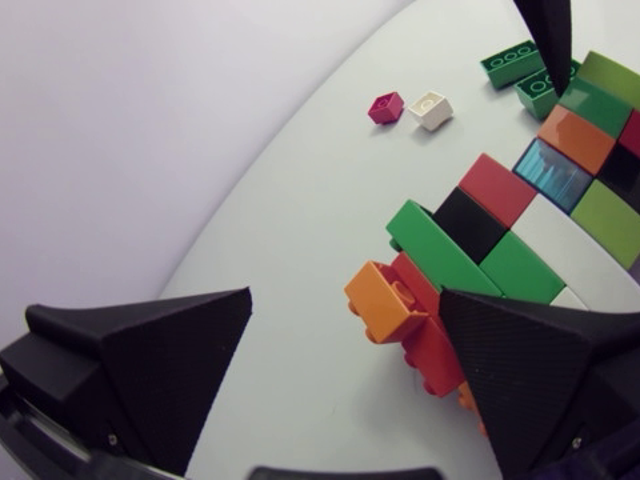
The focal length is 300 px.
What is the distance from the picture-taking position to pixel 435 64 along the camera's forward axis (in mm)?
332

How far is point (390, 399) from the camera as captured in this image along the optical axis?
0.510ft

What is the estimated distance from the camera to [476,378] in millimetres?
78

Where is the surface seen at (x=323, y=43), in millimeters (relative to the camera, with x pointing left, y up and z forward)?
(0, 473, 623)

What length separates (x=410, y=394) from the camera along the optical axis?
14.9 cm

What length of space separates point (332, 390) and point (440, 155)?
0.203 meters

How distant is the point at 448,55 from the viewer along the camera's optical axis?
32.3 centimetres

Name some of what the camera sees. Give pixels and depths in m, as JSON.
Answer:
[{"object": "white brick", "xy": [434, 110], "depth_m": 0.243}]

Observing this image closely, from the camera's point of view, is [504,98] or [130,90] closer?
[504,98]

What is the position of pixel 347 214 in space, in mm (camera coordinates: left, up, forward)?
(-26, 24, 284)

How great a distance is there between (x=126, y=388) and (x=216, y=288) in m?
0.374

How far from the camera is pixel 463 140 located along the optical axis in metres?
0.226

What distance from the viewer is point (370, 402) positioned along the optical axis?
0.163 metres

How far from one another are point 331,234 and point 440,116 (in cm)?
15.2

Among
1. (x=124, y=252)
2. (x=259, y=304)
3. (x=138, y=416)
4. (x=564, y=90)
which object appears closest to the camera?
(x=138, y=416)

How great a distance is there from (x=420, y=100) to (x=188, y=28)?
0.525 meters

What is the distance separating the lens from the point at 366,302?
0.408 ft

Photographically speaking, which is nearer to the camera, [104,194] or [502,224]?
[502,224]
